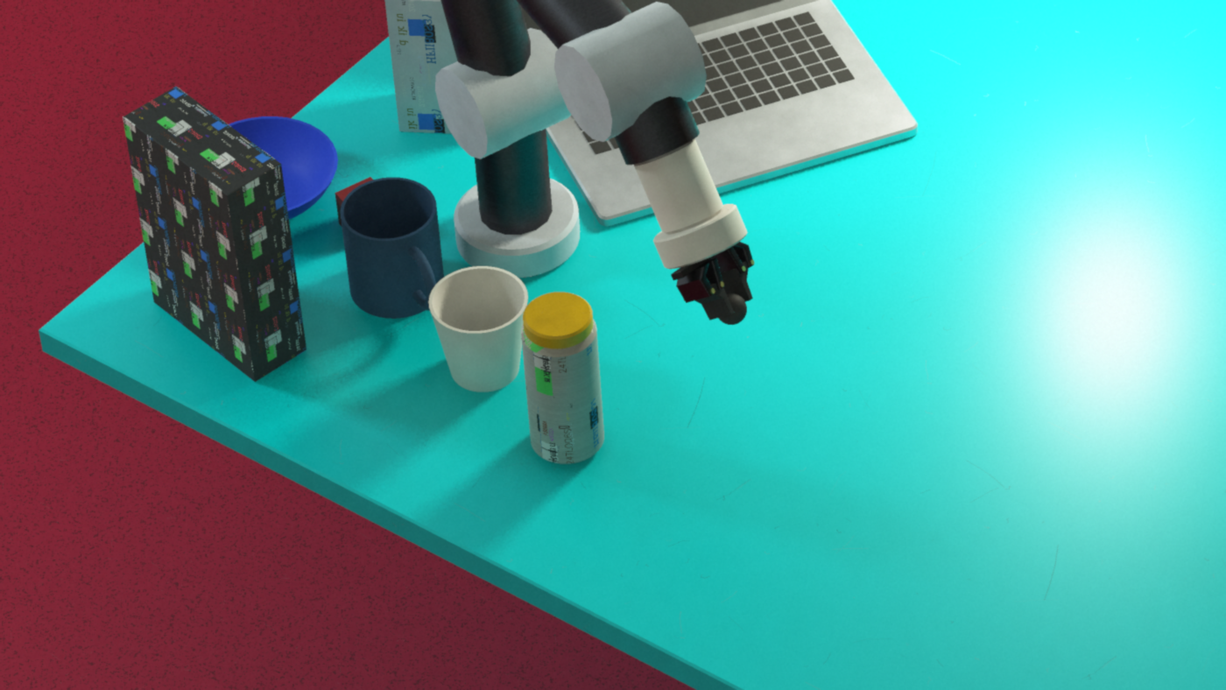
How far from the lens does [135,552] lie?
14.579ft

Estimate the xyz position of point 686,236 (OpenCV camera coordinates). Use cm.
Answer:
(6.0, -8.9, 348.7)

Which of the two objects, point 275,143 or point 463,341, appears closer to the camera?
point 463,341

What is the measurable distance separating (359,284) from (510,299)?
15.1 cm

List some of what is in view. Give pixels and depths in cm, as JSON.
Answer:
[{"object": "jar", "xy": [562, 377], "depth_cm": 357.6}, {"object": "cup", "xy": [480, 325], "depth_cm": 375.3}]

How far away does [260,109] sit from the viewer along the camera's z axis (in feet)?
16.292

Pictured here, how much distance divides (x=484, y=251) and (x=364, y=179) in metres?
0.148

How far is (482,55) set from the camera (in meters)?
3.701

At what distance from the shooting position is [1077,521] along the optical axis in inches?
140.67

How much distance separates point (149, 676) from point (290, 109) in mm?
899

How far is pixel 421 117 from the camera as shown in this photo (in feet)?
13.041

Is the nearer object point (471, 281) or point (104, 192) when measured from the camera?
point (471, 281)

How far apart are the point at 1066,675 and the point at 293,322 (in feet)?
2.537

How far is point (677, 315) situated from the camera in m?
3.785

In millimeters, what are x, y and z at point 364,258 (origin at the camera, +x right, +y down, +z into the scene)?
(-221, -77, 3759)

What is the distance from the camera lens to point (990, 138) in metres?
3.941

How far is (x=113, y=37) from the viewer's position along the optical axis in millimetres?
5079

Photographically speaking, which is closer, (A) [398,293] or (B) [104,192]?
(A) [398,293]
